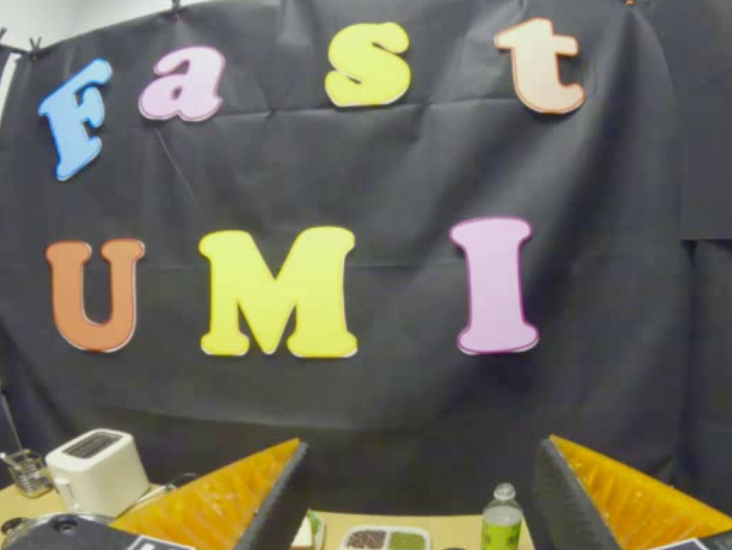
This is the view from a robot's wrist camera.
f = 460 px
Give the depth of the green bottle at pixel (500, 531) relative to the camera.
about 21.8 inches
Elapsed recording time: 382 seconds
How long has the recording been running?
382 seconds
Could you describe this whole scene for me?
A black cloth backdrop fills most of the view, decorated with big colourful letters in two rows. Below it, a few kitchen-type items sit along the bottom, including a white appliance and a bottle. Two orange and black gripper fingers reach in from the lower edge.
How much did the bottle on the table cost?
The photo can't show that.
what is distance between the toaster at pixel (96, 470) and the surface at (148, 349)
about 14.4 inches
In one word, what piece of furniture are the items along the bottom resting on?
Table
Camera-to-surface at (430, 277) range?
about 36.8 inches
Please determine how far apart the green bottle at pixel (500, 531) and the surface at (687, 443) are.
about 21.9 inches
